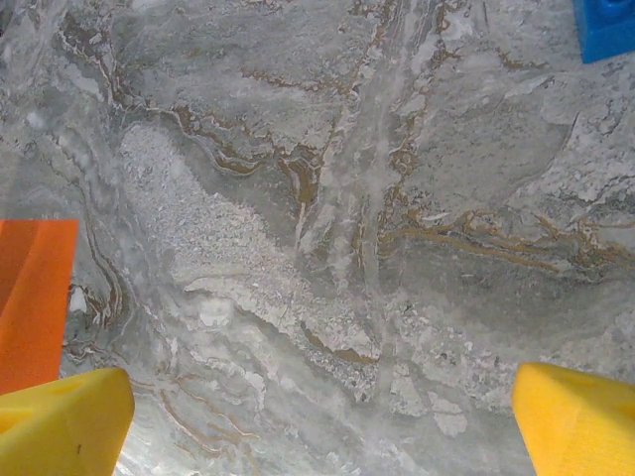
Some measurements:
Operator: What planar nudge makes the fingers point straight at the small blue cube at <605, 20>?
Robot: right by 8.7 centimeters, then up by 8.2 centimeters
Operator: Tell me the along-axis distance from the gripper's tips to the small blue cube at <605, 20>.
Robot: 6.5 centimeters
